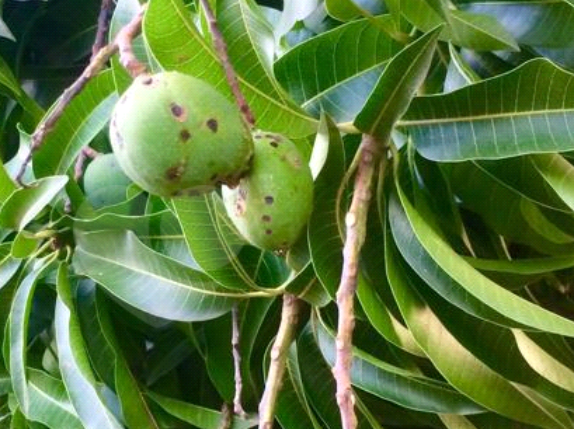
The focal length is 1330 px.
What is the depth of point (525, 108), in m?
0.791
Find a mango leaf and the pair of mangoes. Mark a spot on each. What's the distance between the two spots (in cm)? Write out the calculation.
Mango leaf: pixel (542, 114), depth ≈ 78.7 cm
Pair of mangoes: pixel (212, 156), depth ≈ 74.5 cm
Offset across the image ≈ 20.0 cm
Depth offset = 78.7 − 74.5 = 4.2 cm
Total distance = √(offset across the image² + depth offset²) = √(20.0² + 4.2²) = 20.4 cm
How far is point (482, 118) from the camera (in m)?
0.805
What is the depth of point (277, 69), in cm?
88.3
